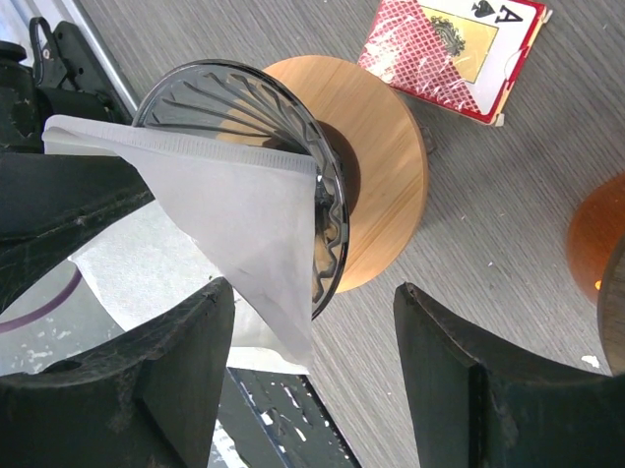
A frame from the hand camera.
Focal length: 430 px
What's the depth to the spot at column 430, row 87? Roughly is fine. approximately 10 inches
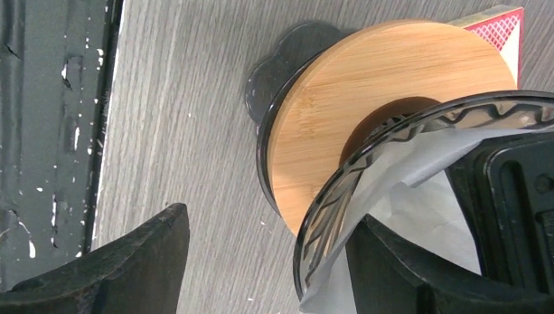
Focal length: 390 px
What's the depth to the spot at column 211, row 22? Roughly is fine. approximately 9 inches
